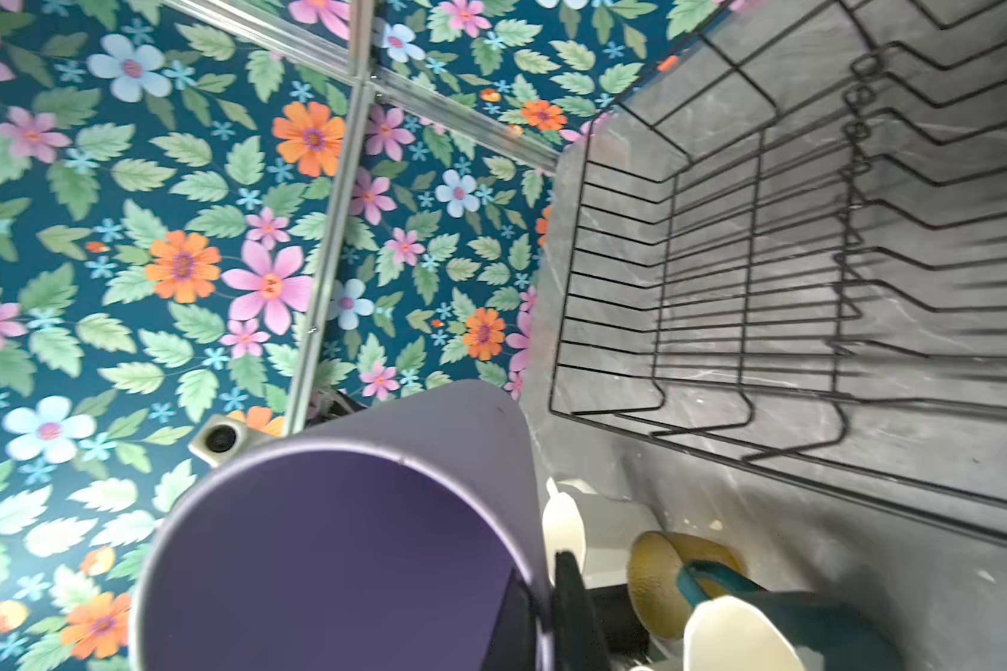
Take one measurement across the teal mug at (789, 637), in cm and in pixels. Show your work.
Actual size ≈ 11.8 cm
Edge pixels: (684, 637), (884, 637)
Apparent size = 884 - 684 = 200 px
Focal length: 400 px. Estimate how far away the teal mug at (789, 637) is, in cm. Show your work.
Distance from the camera = focal length · actual size / apparent size = 400 · 11.8 / 200 = 23.6 cm
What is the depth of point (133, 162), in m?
0.602
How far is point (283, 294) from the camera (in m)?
0.691
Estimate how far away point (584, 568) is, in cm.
35.8
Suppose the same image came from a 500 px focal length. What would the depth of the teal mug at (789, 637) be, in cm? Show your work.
Distance from the camera = focal length · actual size / apparent size = 500 · 11.8 / 200 = 29.5 cm
